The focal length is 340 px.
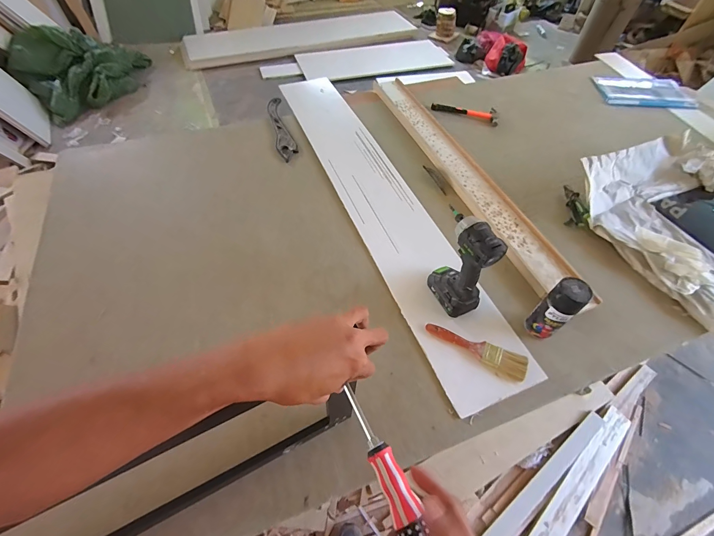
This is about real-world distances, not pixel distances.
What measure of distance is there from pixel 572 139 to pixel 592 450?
1141 mm

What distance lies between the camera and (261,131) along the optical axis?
3.712ft

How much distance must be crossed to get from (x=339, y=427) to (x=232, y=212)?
2.112 feet

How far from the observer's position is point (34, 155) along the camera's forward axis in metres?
2.058

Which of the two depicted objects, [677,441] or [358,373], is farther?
[677,441]

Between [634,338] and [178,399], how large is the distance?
0.954 m

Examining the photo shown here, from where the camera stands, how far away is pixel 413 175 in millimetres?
1093

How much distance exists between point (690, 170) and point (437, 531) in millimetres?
1368

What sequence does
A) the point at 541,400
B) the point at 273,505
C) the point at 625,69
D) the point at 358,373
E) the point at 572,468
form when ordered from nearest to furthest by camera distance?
the point at 358,373 < the point at 273,505 < the point at 541,400 < the point at 572,468 < the point at 625,69

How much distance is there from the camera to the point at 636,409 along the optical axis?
4.533ft

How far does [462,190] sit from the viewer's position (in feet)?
3.333

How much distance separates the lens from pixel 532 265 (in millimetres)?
857

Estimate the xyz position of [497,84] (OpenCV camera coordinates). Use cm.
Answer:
(57.2, -74.9, 137.2)

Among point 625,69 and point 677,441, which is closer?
point 677,441

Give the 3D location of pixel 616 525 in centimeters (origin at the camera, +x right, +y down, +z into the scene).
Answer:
(89.8, 89.0, 116.3)

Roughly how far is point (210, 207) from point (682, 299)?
1253 millimetres

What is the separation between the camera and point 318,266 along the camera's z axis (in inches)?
33.27

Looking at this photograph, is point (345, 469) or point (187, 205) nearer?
point (345, 469)

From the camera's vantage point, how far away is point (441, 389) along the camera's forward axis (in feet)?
2.267

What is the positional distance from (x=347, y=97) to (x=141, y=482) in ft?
4.305

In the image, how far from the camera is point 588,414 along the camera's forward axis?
1.327 metres

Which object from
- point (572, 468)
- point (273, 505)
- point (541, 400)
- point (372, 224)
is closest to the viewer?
point (273, 505)

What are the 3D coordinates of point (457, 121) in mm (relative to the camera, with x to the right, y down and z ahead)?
(371, -538, 1239)
